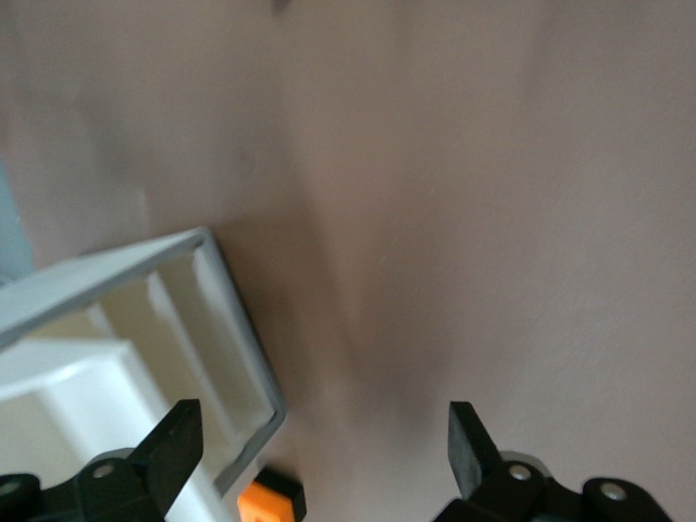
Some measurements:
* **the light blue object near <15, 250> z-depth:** 78.2 centimeters
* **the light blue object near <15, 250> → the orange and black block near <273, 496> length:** 65.2 centimeters
